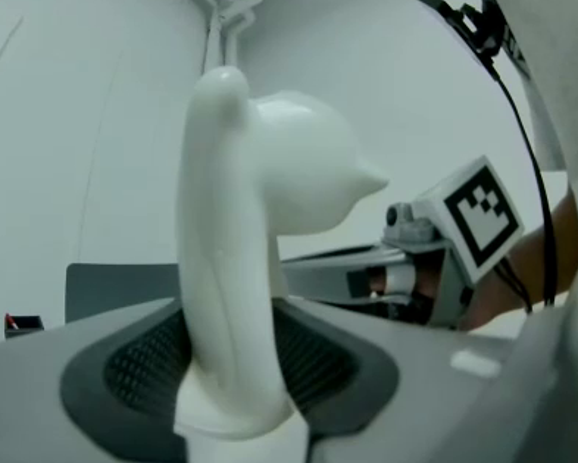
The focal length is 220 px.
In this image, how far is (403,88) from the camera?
3.297ft

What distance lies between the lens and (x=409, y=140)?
1.00 metres

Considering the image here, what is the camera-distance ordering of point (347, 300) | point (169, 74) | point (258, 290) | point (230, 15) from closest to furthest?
point (258, 290) < point (347, 300) < point (169, 74) < point (230, 15)

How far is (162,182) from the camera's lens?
88.0 cm

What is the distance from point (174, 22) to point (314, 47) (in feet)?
2.90

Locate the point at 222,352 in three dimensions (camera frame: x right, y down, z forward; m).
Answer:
(-0.026, 0.053, 0.090)

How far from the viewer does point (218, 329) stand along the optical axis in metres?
0.09

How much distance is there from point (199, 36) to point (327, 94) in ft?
3.05

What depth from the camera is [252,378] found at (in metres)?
0.10

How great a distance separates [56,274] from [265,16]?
2061 millimetres

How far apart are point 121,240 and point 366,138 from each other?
120.2 centimetres

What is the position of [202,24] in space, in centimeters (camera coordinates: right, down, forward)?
(-49.5, -141.3, 102.8)

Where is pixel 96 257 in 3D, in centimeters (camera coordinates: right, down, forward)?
(-69.1, 13.1, 62.4)

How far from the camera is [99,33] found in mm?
475

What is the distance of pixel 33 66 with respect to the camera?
28.9 cm

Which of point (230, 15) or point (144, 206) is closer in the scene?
point (144, 206)

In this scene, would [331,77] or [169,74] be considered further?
[331,77]

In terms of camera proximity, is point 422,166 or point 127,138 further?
point 422,166

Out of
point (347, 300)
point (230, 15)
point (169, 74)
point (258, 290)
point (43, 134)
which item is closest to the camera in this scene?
point (258, 290)

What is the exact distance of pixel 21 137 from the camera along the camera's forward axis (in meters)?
0.33

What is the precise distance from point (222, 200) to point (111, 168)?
2.927 ft

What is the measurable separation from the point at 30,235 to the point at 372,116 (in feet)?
5.00

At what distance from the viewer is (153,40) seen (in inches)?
28.73
